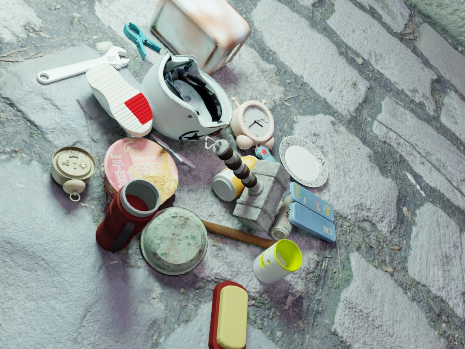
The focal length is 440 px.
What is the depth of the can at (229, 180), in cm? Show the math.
Endpoints: (213, 190), (257, 159)
Real size ≈ 14.7 cm
Apparent size = √((257 - 213)² + (190 - 159)²) = 54 px
Distance = focal length × real size / apparent size = 440 × 14.7 / 54 = 119.8 cm
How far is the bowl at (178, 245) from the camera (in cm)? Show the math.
Endpoints: (174, 206), (174, 275)
Real size ≈ 15.6 cm
Apparent size = 275 - 206 = 69 px
Distance = focal length × real size / apparent size = 440 × 15.6 / 69 = 99.5 cm
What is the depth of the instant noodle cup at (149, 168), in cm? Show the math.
Endpoints: (104, 171), (178, 171)
Real size ≈ 17.5 cm
Apparent size = 178 - 104 = 74 px
Distance = focal length × real size / apparent size = 440 × 17.5 / 74 = 104.1 cm
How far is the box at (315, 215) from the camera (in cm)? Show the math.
Endpoints: (290, 183), (334, 241)
Real size ≈ 21.0 cm
Apparent size = √((334 - 290)² + (241 - 183)²) = 73 px
Distance = focal length × real size / apparent size = 440 × 21.0 / 73 = 126.6 cm
